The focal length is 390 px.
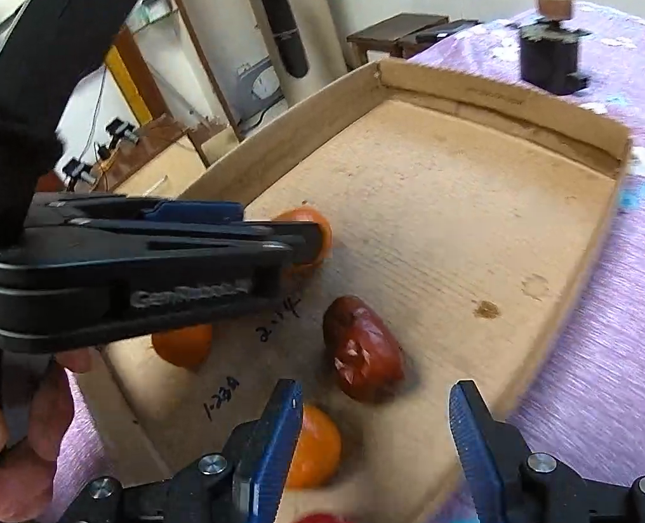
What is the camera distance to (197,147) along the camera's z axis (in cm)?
162.5

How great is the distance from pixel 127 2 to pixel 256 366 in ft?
0.51

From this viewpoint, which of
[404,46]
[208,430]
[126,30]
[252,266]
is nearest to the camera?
[252,266]

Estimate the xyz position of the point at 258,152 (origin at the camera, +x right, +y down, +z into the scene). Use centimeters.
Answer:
(-4.4, -7.3, 25.4)

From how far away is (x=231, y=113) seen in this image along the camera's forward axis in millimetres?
1931

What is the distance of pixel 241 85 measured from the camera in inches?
77.40

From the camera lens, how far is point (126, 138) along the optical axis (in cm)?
165.4

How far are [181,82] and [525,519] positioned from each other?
7.051ft

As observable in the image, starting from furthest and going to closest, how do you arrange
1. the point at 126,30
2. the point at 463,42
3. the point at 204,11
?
the point at 204,11 > the point at 126,30 > the point at 463,42

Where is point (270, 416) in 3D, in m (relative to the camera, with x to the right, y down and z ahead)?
(-0.015, 0.040, 0.096)

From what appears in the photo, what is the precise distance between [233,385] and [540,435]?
0.14m

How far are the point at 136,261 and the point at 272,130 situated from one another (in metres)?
0.19

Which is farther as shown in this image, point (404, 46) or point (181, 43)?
point (181, 43)

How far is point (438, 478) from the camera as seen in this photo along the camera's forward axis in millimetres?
127

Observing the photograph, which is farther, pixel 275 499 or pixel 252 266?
pixel 252 266

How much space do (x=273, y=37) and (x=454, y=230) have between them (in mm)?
1808

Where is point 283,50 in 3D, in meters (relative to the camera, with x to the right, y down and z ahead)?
(-0.213, -1.013, 1.680)

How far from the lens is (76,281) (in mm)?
75

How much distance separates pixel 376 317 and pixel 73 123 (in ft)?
6.62

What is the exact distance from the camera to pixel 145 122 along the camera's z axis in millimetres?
1757

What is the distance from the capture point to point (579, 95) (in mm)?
265

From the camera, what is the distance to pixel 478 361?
0.499 feet

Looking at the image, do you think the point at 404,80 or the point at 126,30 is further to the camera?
the point at 126,30
